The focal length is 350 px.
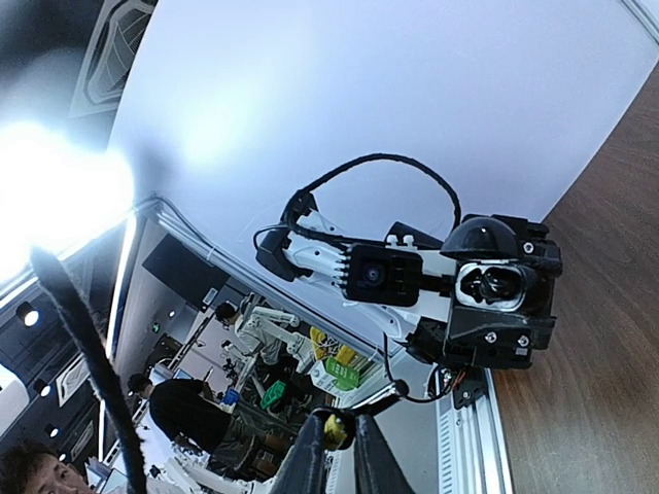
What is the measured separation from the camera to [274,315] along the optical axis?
1.449m

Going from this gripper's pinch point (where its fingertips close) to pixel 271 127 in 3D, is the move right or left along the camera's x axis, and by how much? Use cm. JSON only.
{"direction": "left", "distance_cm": 13.0}

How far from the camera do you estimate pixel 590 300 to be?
0.388 meters

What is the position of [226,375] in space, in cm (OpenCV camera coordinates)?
(-130.9, 157.0, 388.4)

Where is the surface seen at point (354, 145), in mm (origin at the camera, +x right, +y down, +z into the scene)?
(39, -194, 666)

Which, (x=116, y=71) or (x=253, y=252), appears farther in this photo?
(x=116, y=71)

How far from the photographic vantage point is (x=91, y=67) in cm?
163.1

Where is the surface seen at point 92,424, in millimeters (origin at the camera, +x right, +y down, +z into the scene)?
(-3771, 2795, 4023)

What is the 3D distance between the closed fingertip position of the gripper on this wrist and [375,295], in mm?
125

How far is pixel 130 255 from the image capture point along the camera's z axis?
131.40 inches

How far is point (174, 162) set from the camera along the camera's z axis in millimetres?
738

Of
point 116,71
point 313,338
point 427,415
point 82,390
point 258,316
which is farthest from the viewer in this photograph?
point 82,390

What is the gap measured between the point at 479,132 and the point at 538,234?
473 millimetres

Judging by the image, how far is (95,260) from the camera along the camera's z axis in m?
2.890

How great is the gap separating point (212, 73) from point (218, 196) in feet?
0.898

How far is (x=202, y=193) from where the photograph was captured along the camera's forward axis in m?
0.761

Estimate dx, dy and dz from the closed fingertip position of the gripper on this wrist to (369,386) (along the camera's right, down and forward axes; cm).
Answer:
(9.1, 32.4, 79.0)

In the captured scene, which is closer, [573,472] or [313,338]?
[573,472]

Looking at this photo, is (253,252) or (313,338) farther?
(313,338)

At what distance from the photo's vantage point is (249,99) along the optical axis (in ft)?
2.144

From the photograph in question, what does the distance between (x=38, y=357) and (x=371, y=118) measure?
4.572m

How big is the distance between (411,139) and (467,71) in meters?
0.176

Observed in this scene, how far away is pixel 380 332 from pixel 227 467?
2443mm

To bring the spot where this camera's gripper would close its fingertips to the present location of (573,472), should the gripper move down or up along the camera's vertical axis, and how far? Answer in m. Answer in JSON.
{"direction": "down", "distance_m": 0.193}

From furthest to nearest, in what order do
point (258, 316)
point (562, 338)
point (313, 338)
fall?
point (258, 316) > point (313, 338) > point (562, 338)

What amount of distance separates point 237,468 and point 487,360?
115.34 inches

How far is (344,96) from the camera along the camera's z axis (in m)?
0.626
